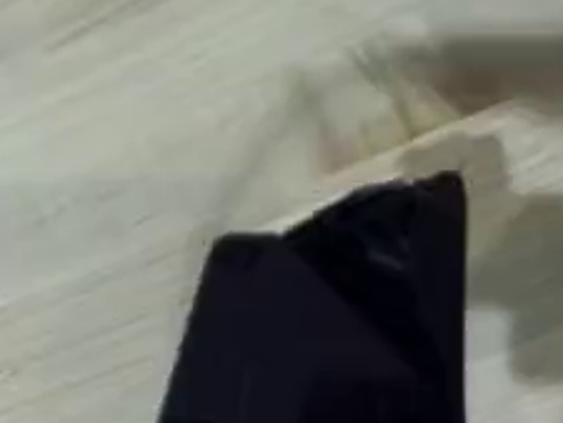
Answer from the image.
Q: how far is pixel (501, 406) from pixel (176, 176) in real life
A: Pixel (176, 176) and pixel (501, 406) are 16.1 cm apart.
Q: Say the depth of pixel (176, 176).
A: Relative to the camera, pixel (176, 176) sits at a depth of 38.8 cm.
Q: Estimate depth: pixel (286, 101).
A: The image puts pixel (286, 101) at a depth of 37.4 cm.
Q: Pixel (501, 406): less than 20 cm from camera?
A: no
